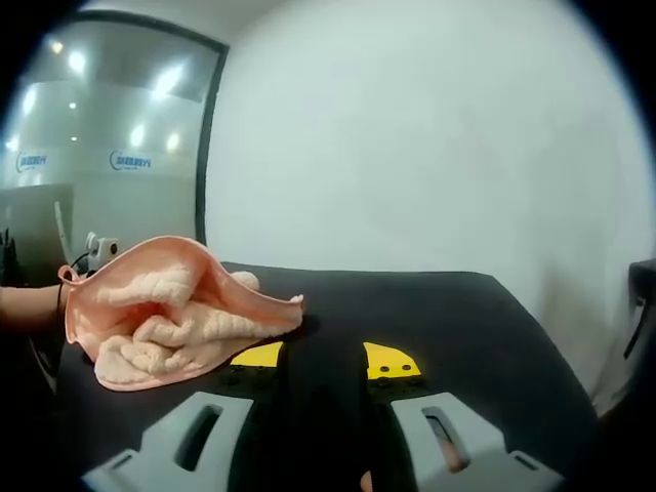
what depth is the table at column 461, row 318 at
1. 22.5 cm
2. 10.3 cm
1.

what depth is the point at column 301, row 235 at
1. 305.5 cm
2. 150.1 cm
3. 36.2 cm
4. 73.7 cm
4.

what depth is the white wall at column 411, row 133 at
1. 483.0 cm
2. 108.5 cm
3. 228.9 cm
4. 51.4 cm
4.

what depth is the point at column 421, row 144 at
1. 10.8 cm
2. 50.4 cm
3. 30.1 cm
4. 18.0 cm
2.

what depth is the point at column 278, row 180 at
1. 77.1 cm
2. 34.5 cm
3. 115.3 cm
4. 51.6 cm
1.

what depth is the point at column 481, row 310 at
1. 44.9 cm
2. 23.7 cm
2.

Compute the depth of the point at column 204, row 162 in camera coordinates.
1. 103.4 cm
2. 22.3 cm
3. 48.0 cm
1.

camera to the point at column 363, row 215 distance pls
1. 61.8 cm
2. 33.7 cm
1.

